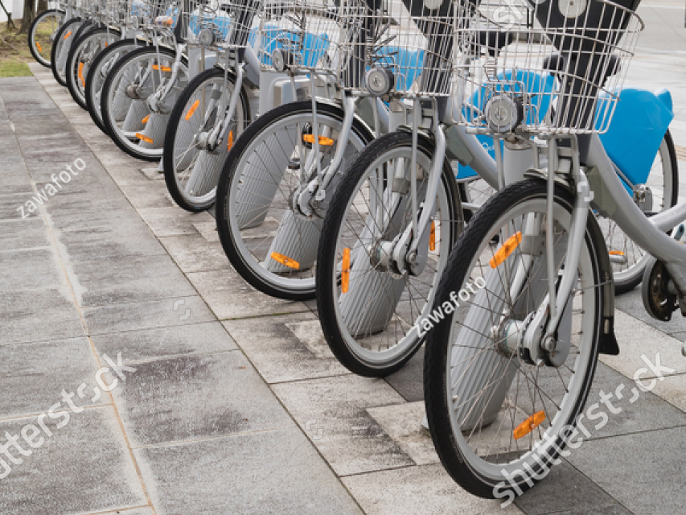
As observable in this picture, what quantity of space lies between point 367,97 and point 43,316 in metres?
1.58

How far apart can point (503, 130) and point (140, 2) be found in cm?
509

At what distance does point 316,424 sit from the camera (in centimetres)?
334

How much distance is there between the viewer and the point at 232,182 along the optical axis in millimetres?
4230

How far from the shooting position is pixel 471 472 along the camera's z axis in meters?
2.73

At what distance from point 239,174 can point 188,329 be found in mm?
640

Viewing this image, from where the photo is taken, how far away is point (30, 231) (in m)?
5.70

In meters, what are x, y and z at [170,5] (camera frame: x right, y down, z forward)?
(-1.07, -1.56, 6.60)

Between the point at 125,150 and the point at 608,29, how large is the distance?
5.12m

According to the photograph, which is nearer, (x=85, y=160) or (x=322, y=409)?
(x=322, y=409)

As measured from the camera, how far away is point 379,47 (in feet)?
12.0

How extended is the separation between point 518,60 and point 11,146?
627 centimetres

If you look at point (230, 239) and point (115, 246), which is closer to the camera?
point (230, 239)

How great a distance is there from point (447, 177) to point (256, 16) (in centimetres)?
172

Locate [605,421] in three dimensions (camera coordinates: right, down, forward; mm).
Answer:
(802, 500, 3357)

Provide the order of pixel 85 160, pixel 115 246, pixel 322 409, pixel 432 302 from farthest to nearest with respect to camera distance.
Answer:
pixel 85 160, pixel 115 246, pixel 322 409, pixel 432 302

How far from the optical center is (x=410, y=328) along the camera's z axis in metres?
4.00

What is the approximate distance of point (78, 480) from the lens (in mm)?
2987

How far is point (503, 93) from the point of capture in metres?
2.71

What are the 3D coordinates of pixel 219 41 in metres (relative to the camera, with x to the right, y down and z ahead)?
(-0.68, -1.18, 5.85)

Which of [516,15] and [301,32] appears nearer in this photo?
[516,15]

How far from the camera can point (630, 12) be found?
267 cm

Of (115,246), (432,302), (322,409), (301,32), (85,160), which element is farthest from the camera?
(85,160)
